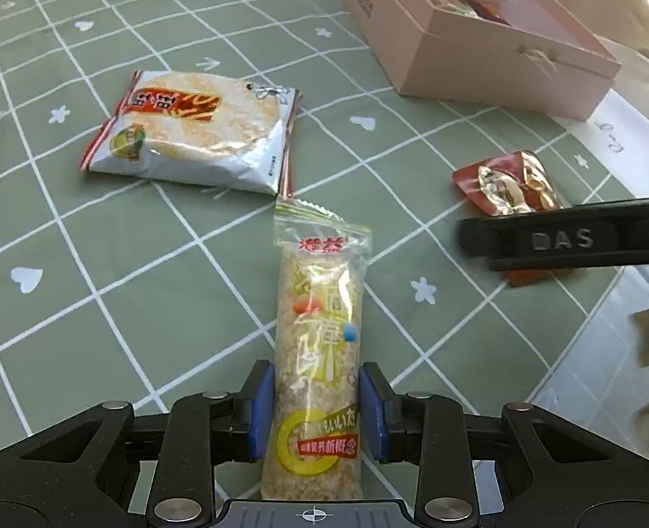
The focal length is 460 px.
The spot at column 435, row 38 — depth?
~0.256 meters.
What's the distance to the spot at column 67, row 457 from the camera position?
~0.073 meters.
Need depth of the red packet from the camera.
~0.238 meters.
